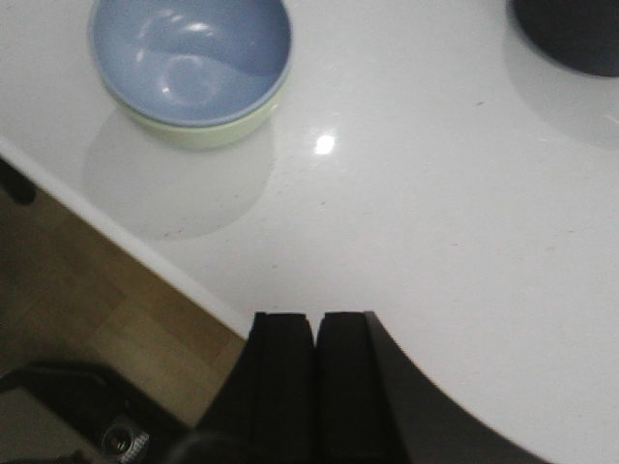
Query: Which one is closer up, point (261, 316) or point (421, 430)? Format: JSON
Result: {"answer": "point (421, 430)"}
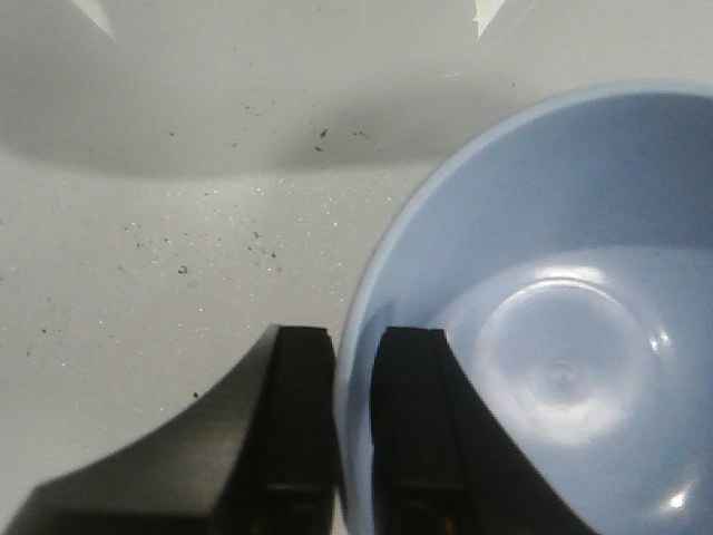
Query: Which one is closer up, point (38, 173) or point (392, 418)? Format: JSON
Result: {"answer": "point (392, 418)"}
